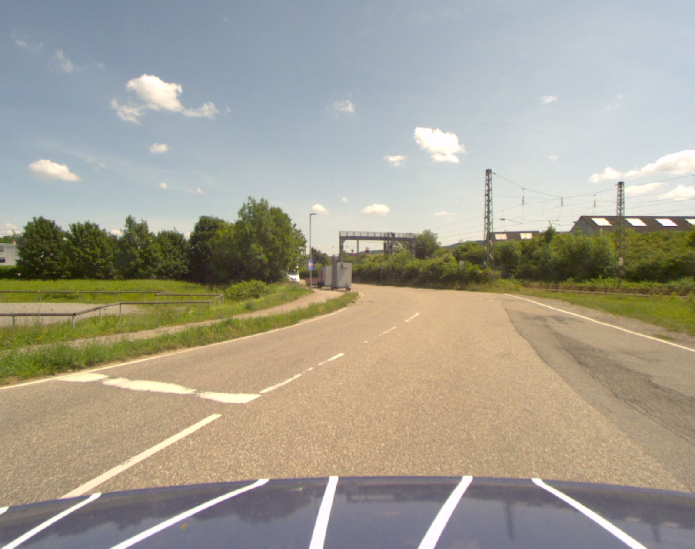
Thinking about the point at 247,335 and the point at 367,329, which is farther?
the point at 367,329

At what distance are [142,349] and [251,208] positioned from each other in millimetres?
35638

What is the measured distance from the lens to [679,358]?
8.16 m

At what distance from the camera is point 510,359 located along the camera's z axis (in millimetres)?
8056

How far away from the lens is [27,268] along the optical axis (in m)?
60.0

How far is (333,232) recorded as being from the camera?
252ft

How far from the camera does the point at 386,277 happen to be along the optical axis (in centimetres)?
5238

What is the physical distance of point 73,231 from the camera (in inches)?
2313

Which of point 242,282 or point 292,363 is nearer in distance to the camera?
point 292,363

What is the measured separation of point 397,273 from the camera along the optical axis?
47744 millimetres

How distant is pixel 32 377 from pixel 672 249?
54.1m

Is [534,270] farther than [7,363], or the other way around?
[534,270]

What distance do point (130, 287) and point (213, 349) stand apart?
34428 millimetres

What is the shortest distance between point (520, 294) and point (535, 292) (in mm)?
3633

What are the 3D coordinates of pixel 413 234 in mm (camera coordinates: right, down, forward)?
(12994, -7950, 80337)

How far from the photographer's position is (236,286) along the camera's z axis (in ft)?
122

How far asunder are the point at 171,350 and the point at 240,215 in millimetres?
36276

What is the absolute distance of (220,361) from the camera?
323 inches

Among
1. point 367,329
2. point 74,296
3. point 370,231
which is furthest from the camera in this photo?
point 370,231

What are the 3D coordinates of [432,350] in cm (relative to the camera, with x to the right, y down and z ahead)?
(190, 172, 902)

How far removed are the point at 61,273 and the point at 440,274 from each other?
62428mm

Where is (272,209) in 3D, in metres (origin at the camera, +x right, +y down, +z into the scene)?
(-8.49, -7.20, 43.96)

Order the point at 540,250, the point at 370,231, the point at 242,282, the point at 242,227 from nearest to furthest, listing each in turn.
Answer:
the point at 242,282 < the point at 242,227 < the point at 540,250 < the point at 370,231
